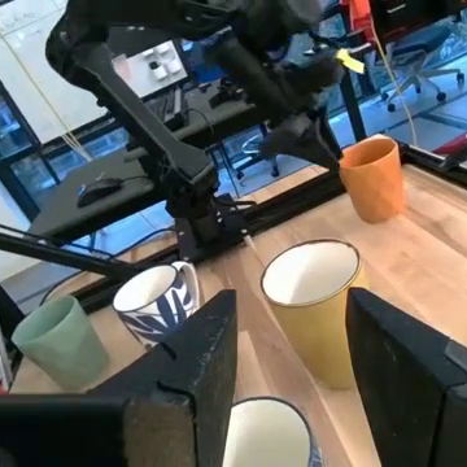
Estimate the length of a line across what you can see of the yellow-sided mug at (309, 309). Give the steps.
True span ≈ 11.5 cm
Opposite edges: (303, 361), (319, 240)
Span in the image = √((319 − 303)² + (361 − 240)²) = 122 px
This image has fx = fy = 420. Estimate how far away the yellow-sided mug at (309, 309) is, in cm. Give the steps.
Depth = focal length × true span / span in the image = 420 × 11.5 / 122 = 39.6 cm
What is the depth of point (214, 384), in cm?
7.2
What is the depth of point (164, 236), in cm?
87.4
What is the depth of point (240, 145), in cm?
350.7
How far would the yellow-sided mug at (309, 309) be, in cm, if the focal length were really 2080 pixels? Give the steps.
Depth = focal length × true span / span in the image = 2080 × 11.5 / 122 = 196.1 cm
